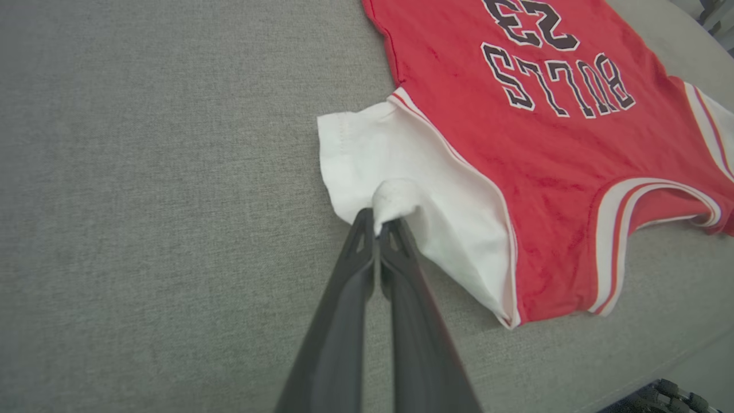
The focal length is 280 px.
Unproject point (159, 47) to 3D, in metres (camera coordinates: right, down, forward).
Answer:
(-0.128, -0.093, 0.168)

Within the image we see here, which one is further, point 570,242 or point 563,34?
point 563,34

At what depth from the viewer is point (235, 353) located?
12.3cm

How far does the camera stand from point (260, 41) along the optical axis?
0.186 meters

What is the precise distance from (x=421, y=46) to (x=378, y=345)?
200 millimetres

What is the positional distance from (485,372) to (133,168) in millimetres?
211

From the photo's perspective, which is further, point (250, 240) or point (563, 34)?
point (563, 34)

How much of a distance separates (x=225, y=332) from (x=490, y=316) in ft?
0.443

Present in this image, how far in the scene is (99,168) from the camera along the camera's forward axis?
0.135 m

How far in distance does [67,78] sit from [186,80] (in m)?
0.065

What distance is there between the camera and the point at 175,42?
6.77 inches

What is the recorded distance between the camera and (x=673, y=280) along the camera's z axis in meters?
0.192

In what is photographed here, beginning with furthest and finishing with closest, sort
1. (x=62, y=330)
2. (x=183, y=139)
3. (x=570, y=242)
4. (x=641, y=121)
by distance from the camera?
(x=641, y=121) > (x=570, y=242) > (x=183, y=139) > (x=62, y=330)

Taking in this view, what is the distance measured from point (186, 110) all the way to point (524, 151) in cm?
21.4

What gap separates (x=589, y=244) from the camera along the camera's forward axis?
0.166 metres

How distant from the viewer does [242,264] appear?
13.4 cm

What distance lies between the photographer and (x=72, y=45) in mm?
158

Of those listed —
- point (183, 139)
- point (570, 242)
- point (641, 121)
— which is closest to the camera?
point (183, 139)

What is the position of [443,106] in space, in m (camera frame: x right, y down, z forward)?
(0.053, -0.062, 0.192)

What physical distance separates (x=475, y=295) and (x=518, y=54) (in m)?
0.201

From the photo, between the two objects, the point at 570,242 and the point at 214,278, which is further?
the point at 570,242

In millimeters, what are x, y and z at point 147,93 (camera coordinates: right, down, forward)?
(-124, -59, 155)

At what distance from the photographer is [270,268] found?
0.447 feet
